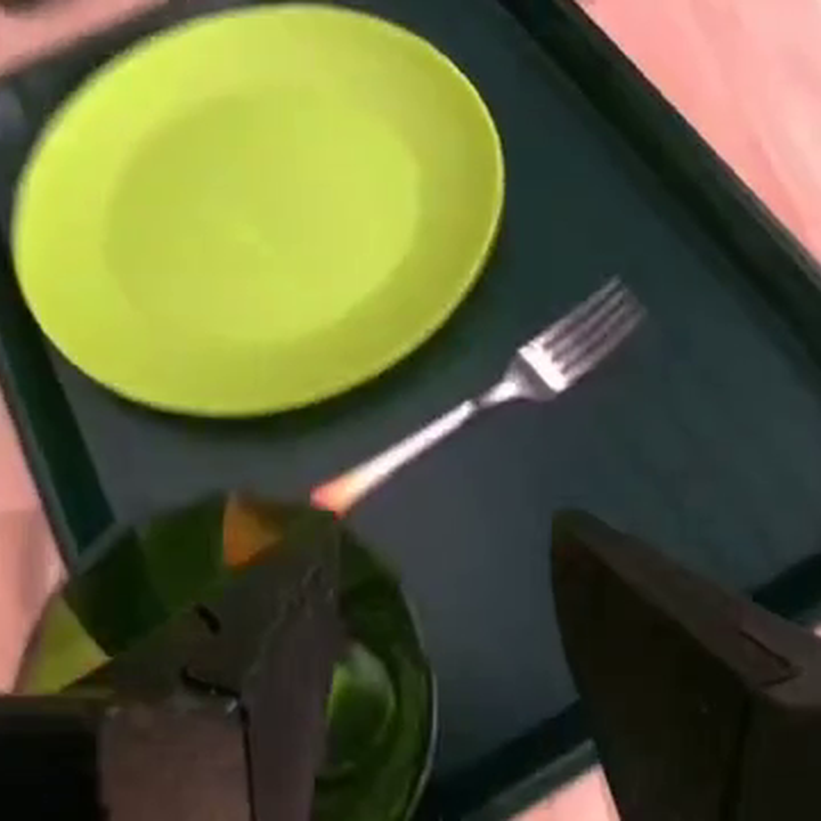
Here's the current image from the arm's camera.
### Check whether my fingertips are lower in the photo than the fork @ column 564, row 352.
Yes

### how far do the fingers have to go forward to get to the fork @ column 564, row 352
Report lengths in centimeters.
Approximately 23.9 cm

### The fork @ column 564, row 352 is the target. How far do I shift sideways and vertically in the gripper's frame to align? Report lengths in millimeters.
Right: 72 mm, then down: 41 mm

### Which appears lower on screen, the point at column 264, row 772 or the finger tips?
The point at column 264, row 772

